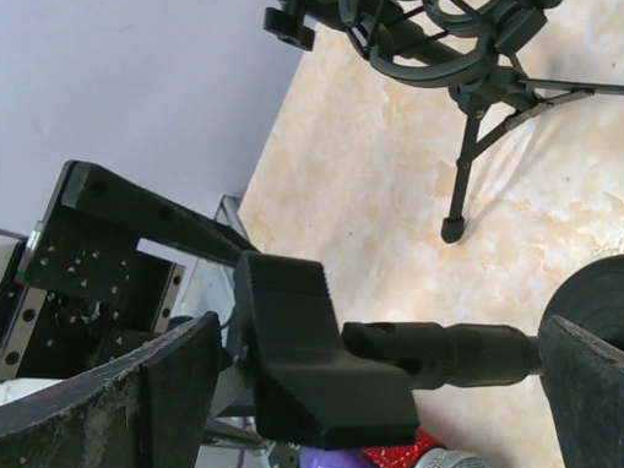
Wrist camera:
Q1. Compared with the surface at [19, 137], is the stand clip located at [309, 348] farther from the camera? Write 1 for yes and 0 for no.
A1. 0

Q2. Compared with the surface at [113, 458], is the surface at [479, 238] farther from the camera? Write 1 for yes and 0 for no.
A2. 1

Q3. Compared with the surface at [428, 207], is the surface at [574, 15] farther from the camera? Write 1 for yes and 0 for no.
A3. 0

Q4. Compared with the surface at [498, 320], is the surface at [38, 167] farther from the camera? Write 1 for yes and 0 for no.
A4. 1

